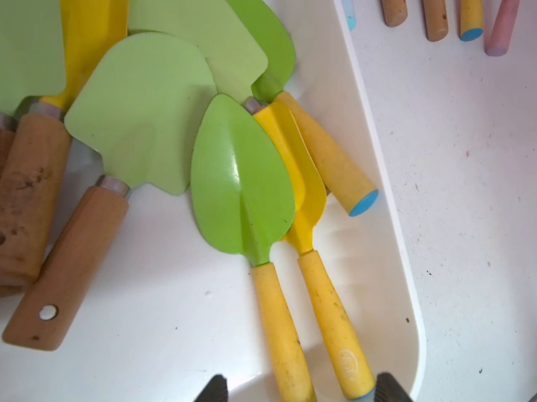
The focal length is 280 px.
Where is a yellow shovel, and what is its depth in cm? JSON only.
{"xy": [275, 118], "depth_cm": 19.8}
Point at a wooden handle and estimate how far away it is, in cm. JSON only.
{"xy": [298, 396], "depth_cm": 18.8}
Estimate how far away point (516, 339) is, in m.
0.369
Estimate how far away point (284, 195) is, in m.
0.207
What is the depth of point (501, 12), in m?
0.396
